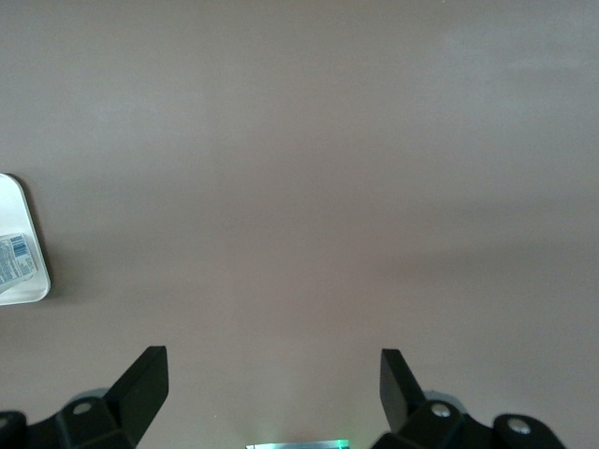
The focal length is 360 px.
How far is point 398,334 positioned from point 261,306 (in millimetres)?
241

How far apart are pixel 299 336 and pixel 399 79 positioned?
17.55 inches

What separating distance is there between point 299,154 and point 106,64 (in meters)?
0.317

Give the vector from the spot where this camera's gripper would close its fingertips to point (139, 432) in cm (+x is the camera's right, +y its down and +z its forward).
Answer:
(-4.5, 1.2, -4.0)

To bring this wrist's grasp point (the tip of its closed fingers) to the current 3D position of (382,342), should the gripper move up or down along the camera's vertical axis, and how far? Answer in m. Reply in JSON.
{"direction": "down", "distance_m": 0.144}

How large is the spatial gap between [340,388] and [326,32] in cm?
59.0

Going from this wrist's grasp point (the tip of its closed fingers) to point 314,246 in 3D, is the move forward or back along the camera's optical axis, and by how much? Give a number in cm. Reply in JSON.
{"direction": "forward", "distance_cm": 42.8}

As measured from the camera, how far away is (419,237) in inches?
23.00

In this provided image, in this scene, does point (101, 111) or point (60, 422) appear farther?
point (101, 111)

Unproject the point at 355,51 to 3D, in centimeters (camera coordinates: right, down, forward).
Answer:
(7.7, -25.3, 52.3)

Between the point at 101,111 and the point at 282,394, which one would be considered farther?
the point at 282,394

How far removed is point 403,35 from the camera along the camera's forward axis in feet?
1.694

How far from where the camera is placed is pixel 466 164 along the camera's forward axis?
55.6 centimetres

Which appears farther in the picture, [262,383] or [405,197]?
[262,383]

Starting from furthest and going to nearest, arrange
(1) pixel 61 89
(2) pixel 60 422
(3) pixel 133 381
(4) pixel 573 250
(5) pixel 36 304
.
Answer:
(5) pixel 36 304
(4) pixel 573 250
(1) pixel 61 89
(3) pixel 133 381
(2) pixel 60 422

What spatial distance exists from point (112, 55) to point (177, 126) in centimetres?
13.6

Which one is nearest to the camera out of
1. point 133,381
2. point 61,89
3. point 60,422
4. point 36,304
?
point 60,422

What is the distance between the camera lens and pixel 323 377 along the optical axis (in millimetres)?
648

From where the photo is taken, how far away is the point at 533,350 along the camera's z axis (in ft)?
2.051

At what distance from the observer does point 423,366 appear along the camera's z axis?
638 mm

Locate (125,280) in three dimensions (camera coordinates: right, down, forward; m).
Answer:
(-0.300, 0.093, 0.615)

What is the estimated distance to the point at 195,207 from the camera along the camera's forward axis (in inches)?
22.92

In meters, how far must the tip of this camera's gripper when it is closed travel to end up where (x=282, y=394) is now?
0.554

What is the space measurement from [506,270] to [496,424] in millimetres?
572

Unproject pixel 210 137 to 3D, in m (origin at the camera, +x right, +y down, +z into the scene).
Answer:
(-0.141, -0.136, 0.557)

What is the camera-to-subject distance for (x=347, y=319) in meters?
0.621

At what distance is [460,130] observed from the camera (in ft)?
1.787
